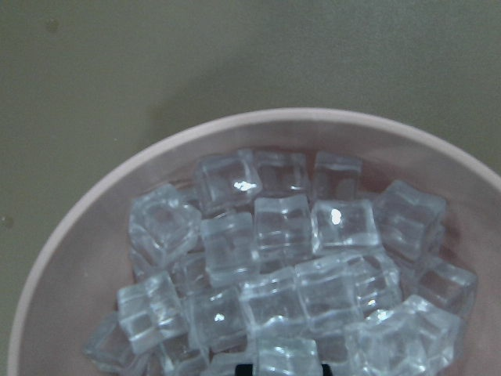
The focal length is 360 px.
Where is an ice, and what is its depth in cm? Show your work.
Position in the image: (164, 223)
Edge pixels: (143, 195), (182, 253)
Size in pixels = sqrt((182 - 143)**2 + (253 - 195)**2) = 70 px
Real size ~ 3.0 cm
Distance = focal length * real size / size in pixels = 360 * 3.0 / 70 = 15.4 cm
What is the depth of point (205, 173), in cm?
15.3
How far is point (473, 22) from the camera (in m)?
0.200
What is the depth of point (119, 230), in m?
0.153
